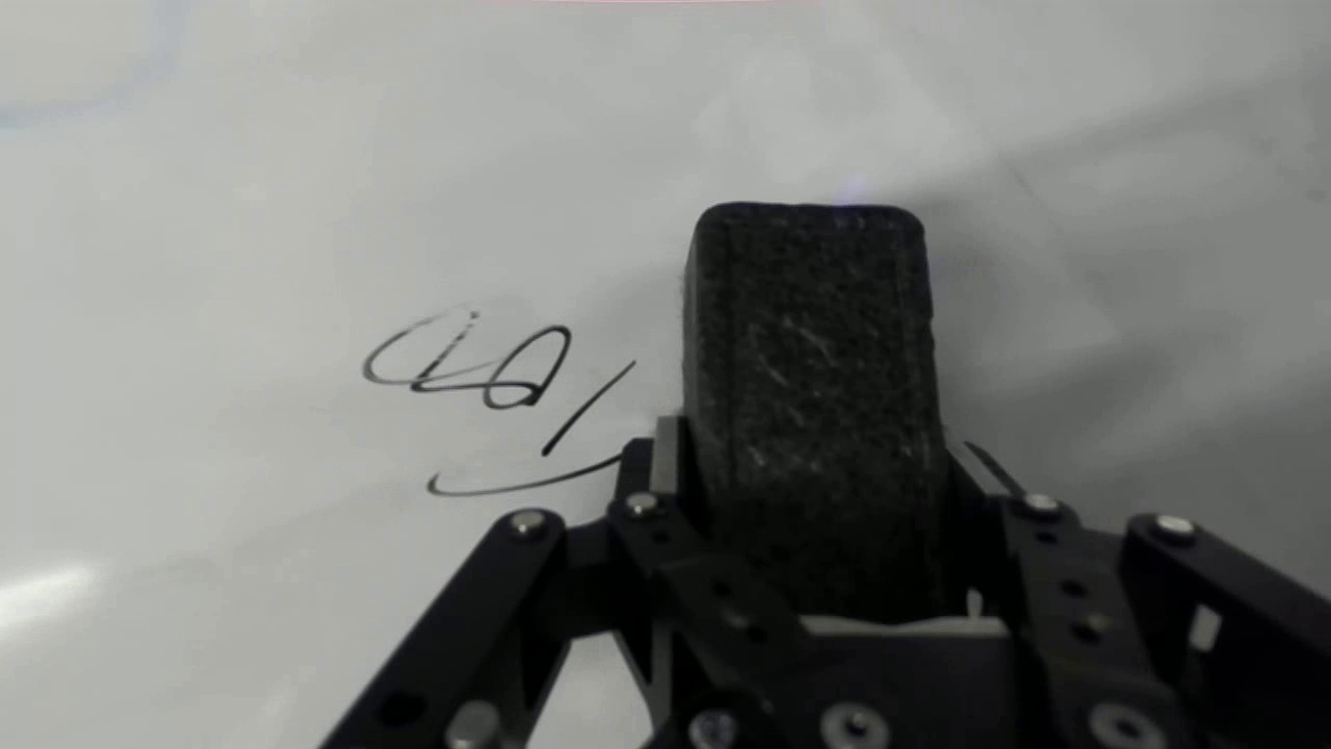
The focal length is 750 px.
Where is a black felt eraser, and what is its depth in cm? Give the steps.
Pixel: (811, 343)
Opposite edges: (687, 418), (938, 405)
Apparent span = √((938 - 687)² + (418 - 405)²) = 251 px
Actual span ≈ 4.8 cm
Distance from the camera = focal length · actual span / apparent span = 750 · 4.8 / 251 = 14.3 cm
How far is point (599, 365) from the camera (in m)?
0.177
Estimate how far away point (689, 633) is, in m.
0.094
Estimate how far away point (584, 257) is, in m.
0.180
